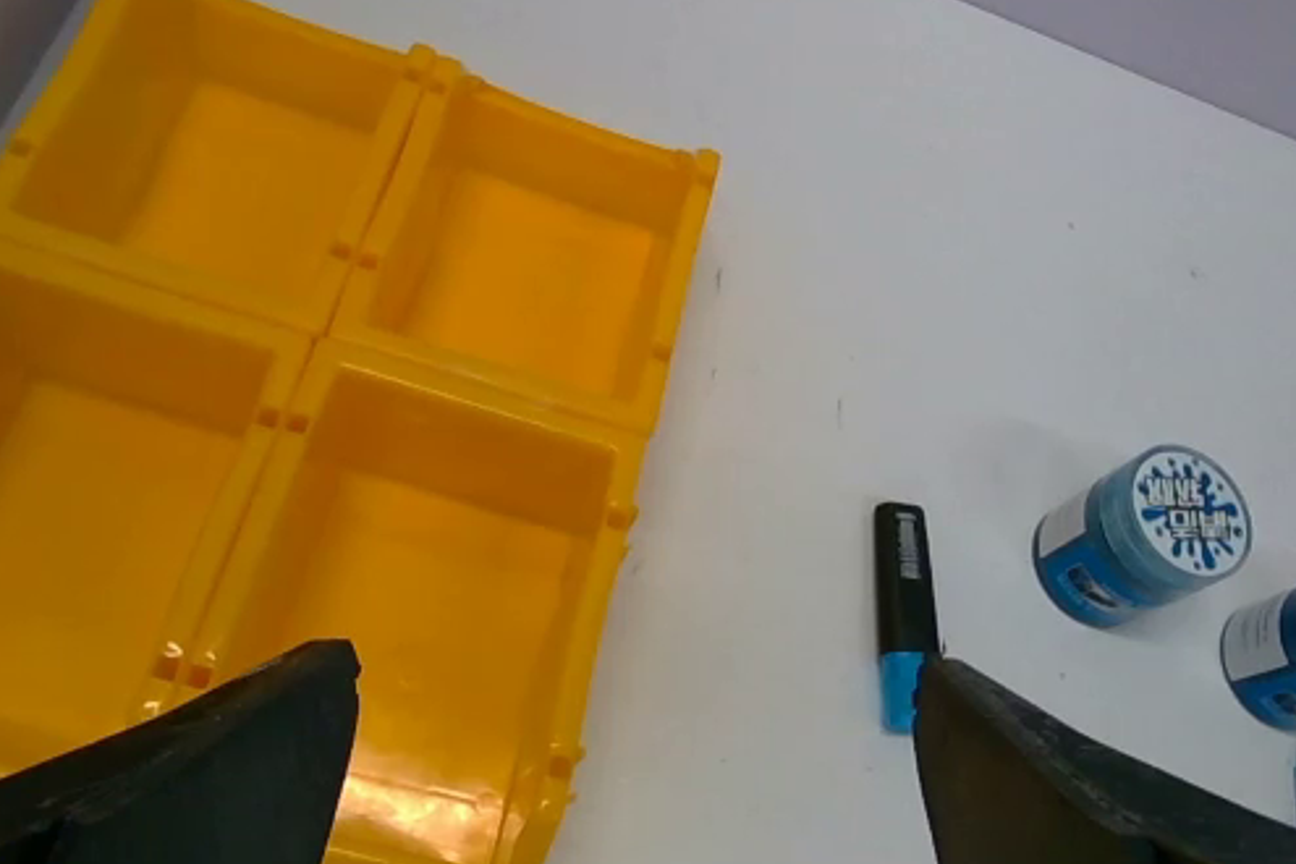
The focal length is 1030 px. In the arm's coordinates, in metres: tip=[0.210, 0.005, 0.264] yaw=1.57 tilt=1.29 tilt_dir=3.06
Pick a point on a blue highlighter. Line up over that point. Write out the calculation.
Blue highlighter: pixel (907, 600)
Going straight down, the gripper lands at: (464, 861)
Error right in the picture ≈ 0.180 m
Error up in the picture ≈ 0.115 m
Picture right, in the arm's axes = (cos(yaw), sin(yaw)) = (cos(1.57), sin(1.57)) = (0.001, 1.000)
Picture up, in the arm's axes = (-sin(yaw), cos(yaw)) = (-1.000, 0.001)
Move = error right × picture right + error up × picture up = 0.180 × (0.001, 1.000) + 0.115 × (-1.000, 0.001) = (-0.115, 0.180) m
Goal = tip + move = (0.210, 0.005) + (-0.115, 0.180) = (0.095, 0.185) m
Distance to move = √((-0.115)² + 0.180²) = 0.214 m
Lined up to begin with (within 0.02 m)? 0.214 ≥ 0.02, so no
